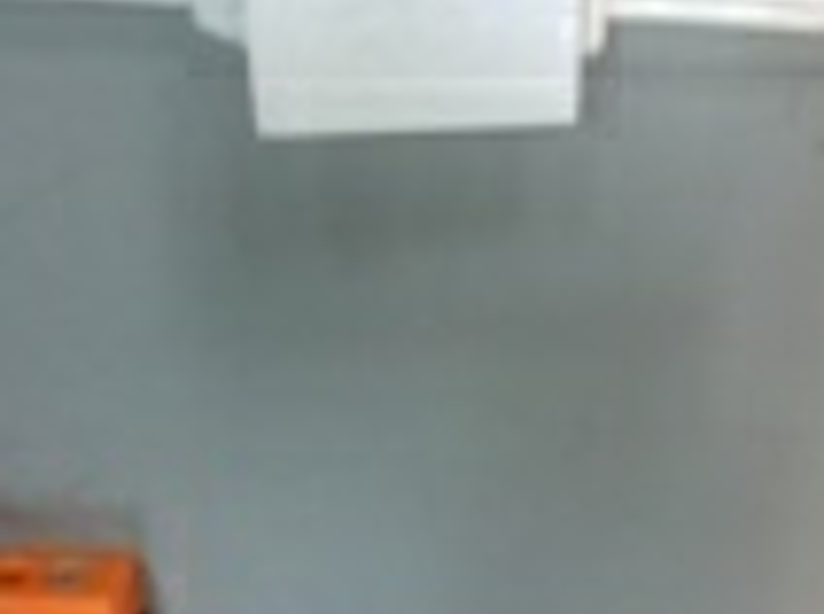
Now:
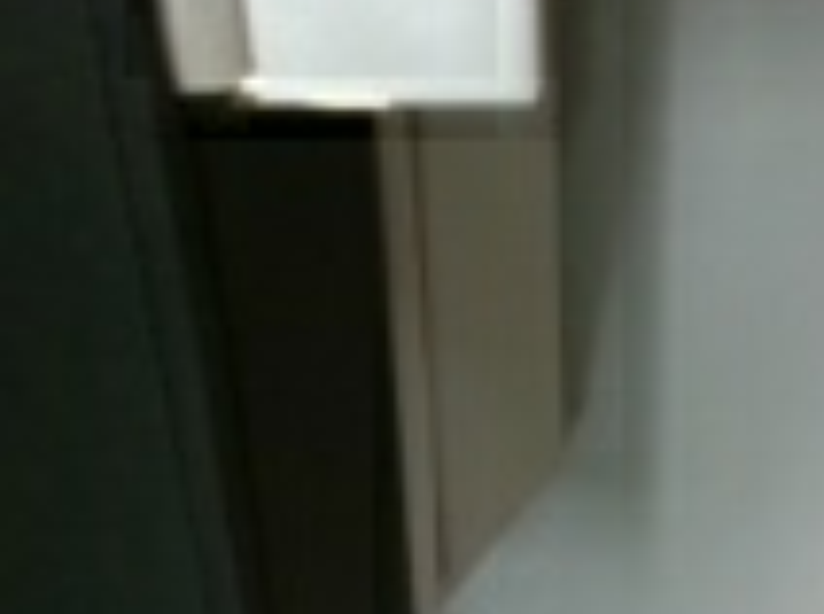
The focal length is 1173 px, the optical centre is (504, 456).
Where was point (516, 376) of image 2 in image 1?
out of view
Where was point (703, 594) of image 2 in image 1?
out of view
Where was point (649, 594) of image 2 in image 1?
out of view
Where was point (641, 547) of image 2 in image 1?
out of view
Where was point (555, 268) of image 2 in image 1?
out of view
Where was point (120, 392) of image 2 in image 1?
out of view
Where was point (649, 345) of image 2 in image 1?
out of view
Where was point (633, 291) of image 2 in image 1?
out of view
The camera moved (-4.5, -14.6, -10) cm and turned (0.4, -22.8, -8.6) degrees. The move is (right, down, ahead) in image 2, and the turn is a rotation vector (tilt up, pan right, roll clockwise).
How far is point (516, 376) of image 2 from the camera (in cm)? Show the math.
Same point in image 1: out of view, so can't triangulate
Estimated depth ~ 23.2 cm
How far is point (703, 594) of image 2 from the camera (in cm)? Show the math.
Same point in image 1: out of view, so can't triangulate
Estimated depth ~ 27.2 cm
